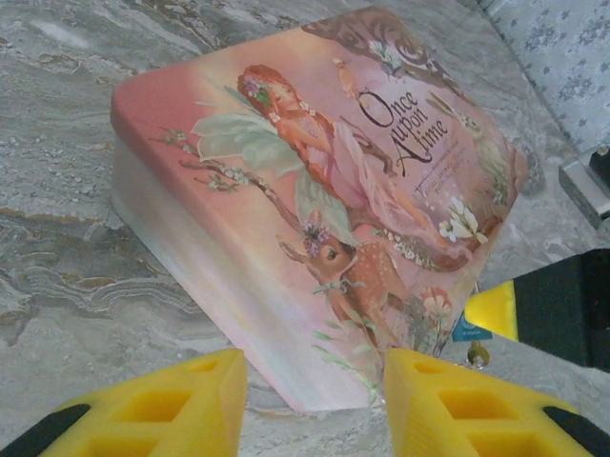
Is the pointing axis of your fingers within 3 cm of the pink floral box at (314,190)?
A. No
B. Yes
B
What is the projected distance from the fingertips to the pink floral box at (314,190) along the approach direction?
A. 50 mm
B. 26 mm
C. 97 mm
C
